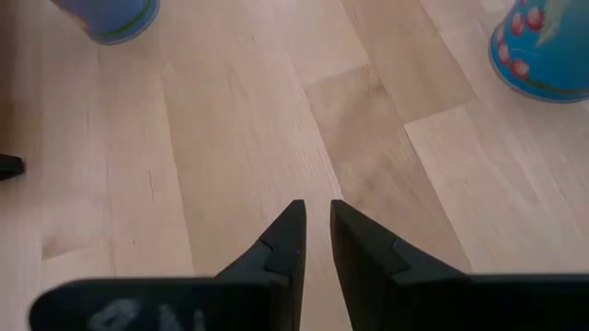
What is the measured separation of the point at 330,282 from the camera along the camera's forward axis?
155 mm

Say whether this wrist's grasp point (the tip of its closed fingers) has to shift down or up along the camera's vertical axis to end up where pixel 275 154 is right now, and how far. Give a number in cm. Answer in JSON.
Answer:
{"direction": "up", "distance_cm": 2.5}

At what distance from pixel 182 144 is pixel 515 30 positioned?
0.20 meters

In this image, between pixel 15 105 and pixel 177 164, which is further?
pixel 15 105

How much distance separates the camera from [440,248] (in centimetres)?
15.2

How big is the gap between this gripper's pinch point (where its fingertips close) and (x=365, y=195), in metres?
0.06

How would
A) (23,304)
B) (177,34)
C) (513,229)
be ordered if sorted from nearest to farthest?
1. (513,229)
2. (23,304)
3. (177,34)

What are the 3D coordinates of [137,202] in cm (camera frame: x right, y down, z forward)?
(-9.8, 2.3, 18.6)

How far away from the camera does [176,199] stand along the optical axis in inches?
7.19

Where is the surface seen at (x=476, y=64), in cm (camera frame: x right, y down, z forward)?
(11.2, -6.2, 18.2)

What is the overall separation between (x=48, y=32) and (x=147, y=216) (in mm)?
197

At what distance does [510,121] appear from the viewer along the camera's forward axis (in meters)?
0.17

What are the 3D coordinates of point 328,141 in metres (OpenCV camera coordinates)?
(0.020, -0.015, 0.180)

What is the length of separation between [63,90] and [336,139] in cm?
21.1

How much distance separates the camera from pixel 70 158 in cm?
20.4

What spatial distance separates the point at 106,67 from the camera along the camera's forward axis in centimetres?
22.7

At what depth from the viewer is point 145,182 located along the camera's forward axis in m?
0.19

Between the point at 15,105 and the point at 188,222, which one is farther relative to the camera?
the point at 15,105

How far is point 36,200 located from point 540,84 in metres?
0.32

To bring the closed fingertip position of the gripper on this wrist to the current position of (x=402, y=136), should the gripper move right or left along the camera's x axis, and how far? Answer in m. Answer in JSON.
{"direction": "right", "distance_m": 0.053}

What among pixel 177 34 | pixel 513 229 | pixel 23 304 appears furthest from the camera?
pixel 177 34

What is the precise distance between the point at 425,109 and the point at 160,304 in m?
0.18

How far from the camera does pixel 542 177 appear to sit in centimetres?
15.6

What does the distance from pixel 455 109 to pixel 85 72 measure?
0.27m

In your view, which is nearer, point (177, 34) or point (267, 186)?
point (267, 186)

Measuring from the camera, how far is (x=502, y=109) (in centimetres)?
17.0

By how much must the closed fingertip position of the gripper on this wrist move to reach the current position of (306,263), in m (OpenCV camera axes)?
(-0.004, 0.034, 0.050)
